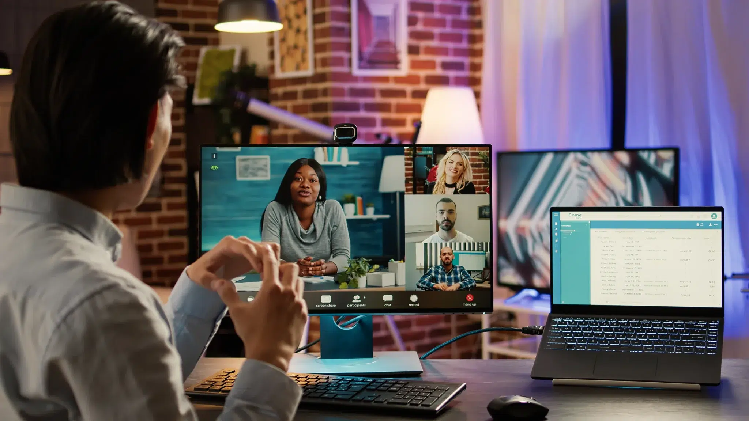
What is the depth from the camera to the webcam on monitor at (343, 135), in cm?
159.1
